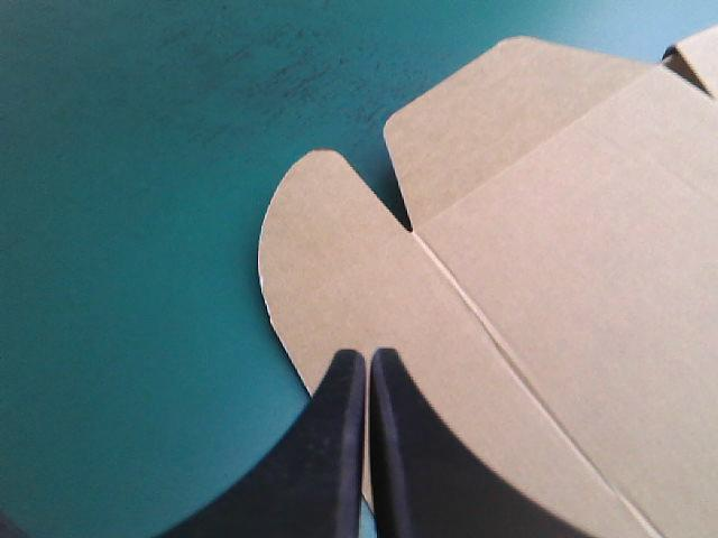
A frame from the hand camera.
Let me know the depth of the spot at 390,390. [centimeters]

9.7 cm

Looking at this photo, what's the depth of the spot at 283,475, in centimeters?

7.3 cm

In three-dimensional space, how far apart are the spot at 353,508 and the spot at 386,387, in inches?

1.3 in

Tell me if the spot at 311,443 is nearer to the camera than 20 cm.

yes

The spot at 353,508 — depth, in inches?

2.6 in

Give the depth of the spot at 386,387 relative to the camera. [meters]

0.099 m

